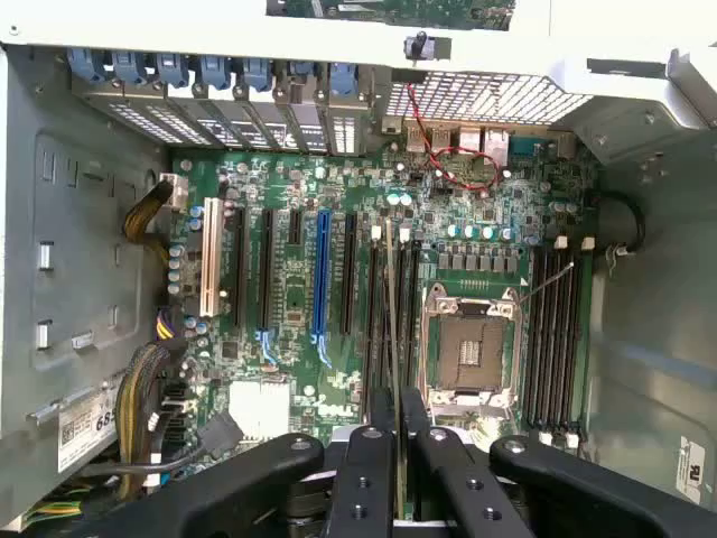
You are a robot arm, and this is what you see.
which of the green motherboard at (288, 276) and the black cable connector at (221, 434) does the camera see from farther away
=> the green motherboard
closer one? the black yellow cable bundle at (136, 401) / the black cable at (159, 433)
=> the black yellow cable bundle
